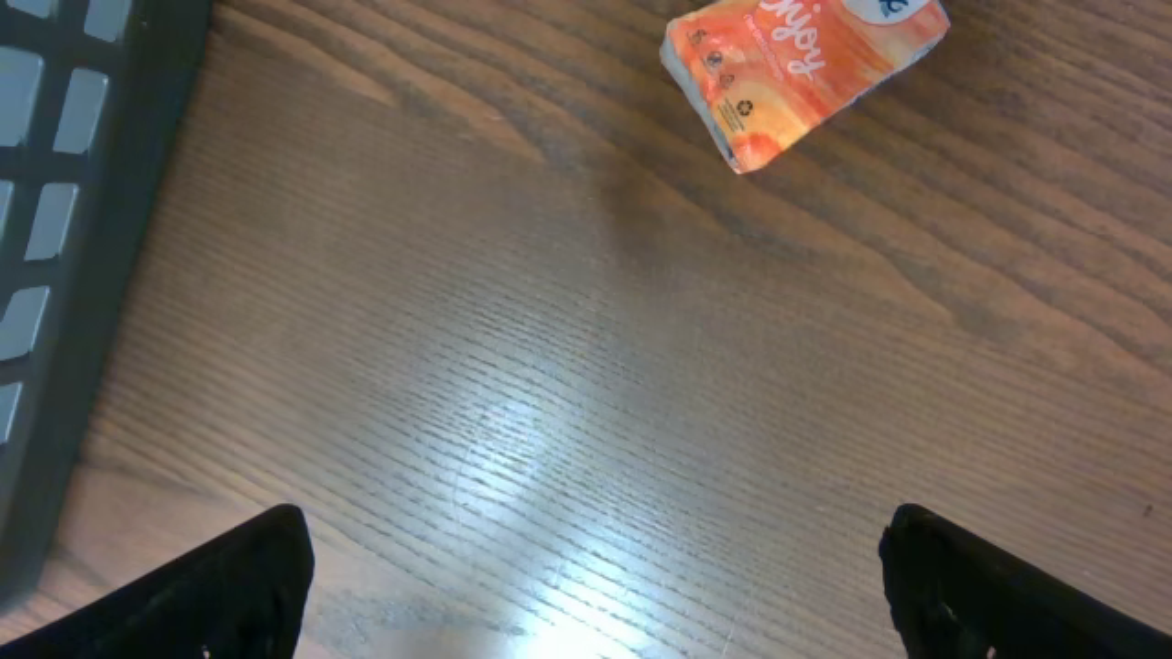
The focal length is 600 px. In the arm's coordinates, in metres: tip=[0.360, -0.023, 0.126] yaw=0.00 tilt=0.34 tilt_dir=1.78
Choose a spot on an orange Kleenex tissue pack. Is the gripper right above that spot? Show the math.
Orange Kleenex tissue pack: pixel (771, 61)
Where the gripper would land: (614, 375)
Gap right in the picture ≈ 0.046 m
Gap up in the picture ≈ 0.104 m
Picture right, in the arm's axes = (cos(yaw), sin(yaw)) = (cos(0.00), sin(0.00)) = (1.000, 0.000)
Picture up, in the arm's axes = (-sin(yaw), cos(yaw)) = (0.000, 1.000)
Move = gap right · picture right + gap up · picture up = 0.046 · (1.000, 0.000) + 0.104 · (0.000, 1.000) = (0.046, 0.104) m
New position = tip + move = (0.360, -0.023) + (0.046, 0.104) = (0.406, 0.081) m
Distance to move = √(0.046² + 0.104²) = 0.114 m
Lined up (within 0.02 m)? 0.114 ≥ 0.02, so no
